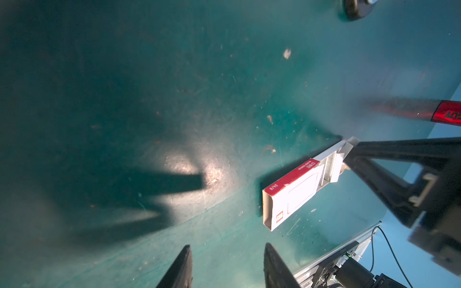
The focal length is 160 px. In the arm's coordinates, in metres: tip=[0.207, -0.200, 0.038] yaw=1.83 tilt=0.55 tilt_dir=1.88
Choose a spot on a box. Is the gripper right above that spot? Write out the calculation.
Box: pixel (285, 195)
Where the gripper would land: (205, 211)
Error right in the picture ≈ 0.069 m
Error up in the picture ≈ -0.006 m (measured parallel to the ground, though from here the point appears above the landing spot)
Picture right, in the arm's axes = (cos(yaw), sin(yaw)) = (cos(1.83), sin(1.83)) = (-0.256, 0.967)
Picture up, in the arm's axes = (-sin(yaw), cos(yaw)) = (-0.967, -0.256)
Move = error right × picture right + error up × picture up = 0.069 × (-0.256, 0.967) + (-0.006) × (-0.967, -0.256) = (-0.012, 0.068) m
New position = tip + move = (0.207, -0.200) + (-0.012, 0.068) = (0.195, -0.132) m
Length of the move = √((-0.012)² + 0.068²) = 0.069 m
Lined up (within 0.02 m)? 0.069 ≥ 0.02, so no
